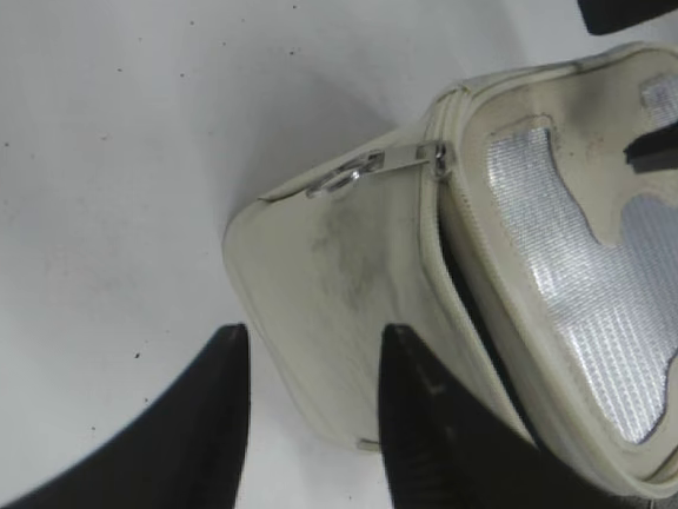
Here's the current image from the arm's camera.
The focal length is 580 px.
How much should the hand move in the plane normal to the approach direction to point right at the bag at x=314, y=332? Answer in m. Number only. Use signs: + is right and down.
(0.002, 0.054)
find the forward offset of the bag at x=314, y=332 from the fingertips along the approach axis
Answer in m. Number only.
0.100
